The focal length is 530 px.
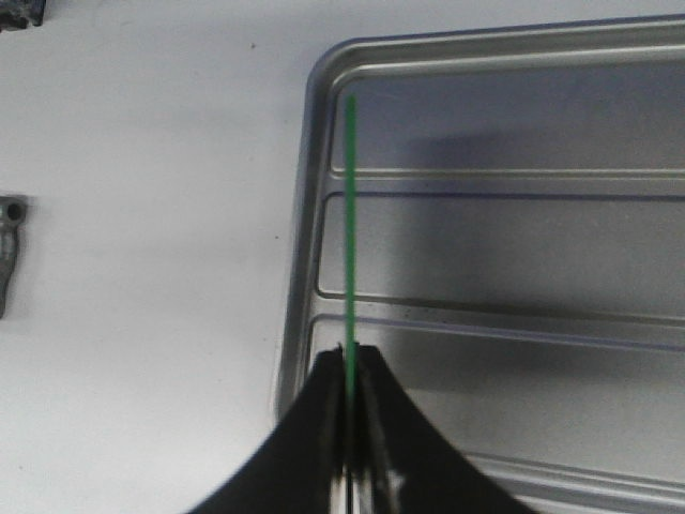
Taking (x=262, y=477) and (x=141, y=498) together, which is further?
(x=141, y=498)

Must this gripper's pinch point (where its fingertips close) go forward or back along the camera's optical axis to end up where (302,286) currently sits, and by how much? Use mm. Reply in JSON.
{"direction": "forward", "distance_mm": 72}

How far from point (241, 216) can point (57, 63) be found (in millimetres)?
125

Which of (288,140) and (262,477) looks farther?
(288,140)

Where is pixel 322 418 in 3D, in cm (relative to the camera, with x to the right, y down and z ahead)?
(-0.3, 2.8, 8.4)

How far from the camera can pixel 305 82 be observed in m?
0.209

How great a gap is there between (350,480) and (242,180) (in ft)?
0.415

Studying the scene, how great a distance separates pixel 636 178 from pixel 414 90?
79 millimetres

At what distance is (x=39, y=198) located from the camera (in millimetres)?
235

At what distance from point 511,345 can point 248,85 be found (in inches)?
5.58

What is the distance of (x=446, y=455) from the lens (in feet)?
0.241

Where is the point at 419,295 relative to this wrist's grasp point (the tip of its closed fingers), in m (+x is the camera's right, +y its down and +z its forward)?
(0.024, -0.015, 0.061)

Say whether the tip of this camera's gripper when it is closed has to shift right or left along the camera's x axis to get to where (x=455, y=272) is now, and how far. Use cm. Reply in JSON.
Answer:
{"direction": "right", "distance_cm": 3.6}

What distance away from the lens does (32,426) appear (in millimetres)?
213

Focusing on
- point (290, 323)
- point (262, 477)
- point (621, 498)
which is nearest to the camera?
point (262, 477)

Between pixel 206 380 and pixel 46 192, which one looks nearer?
pixel 206 380

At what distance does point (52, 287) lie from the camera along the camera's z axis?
0.224m

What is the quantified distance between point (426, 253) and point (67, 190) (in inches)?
6.25

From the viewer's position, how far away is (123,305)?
0.212 metres

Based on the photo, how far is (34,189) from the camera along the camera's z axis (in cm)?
23.6

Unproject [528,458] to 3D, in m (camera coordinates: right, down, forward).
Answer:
(0.057, 0.064, 0.159)

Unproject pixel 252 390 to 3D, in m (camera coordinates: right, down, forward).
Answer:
(-0.032, 0.053, 0.191)

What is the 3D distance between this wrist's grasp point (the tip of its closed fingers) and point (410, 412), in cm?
3.3

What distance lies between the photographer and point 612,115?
17.2 centimetres

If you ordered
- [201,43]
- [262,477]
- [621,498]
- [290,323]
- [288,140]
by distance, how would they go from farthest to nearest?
[201,43]
[288,140]
[290,323]
[621,498]
[262,477]

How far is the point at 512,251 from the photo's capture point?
173mm
